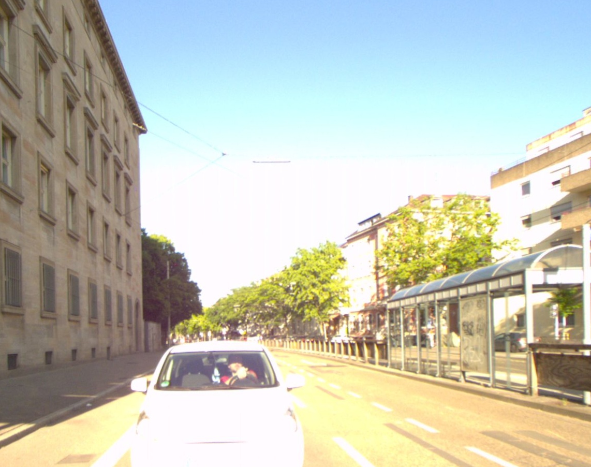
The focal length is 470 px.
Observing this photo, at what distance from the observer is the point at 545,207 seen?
4280cm

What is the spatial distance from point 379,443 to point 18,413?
739 centimetres

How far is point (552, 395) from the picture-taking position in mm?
10880

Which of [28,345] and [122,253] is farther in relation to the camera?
[122,253]

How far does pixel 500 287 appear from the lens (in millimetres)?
11275

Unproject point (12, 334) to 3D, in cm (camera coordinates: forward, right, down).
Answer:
(1460, -974, 330)

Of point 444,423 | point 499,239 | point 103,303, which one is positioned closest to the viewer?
point 444,423

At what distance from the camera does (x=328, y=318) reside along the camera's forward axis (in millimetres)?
67343

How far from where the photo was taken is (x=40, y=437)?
280 inches

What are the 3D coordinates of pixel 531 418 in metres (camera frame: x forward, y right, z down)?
(8.62, 4.16, 3.33)

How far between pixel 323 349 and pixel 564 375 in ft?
71.7

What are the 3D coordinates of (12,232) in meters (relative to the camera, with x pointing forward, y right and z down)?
(15.55, -9.89, -0.13)

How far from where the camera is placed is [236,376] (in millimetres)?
5664

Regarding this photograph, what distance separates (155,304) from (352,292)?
106ft

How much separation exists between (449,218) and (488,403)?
41.6 metres

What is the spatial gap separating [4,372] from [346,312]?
202ft

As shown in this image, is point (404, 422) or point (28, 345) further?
point (28, 345)

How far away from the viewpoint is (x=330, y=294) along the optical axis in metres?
65.0

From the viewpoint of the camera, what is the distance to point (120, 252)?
32610 mm

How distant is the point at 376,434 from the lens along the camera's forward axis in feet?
24.1

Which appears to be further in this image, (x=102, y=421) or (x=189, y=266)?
(x=189, y=266)

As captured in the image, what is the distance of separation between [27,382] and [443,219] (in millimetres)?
37175

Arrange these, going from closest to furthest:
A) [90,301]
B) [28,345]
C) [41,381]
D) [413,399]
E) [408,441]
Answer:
1. [408,441]
2. [413,399]
3. [41,381]
4. [28,345]
5. [90,301]
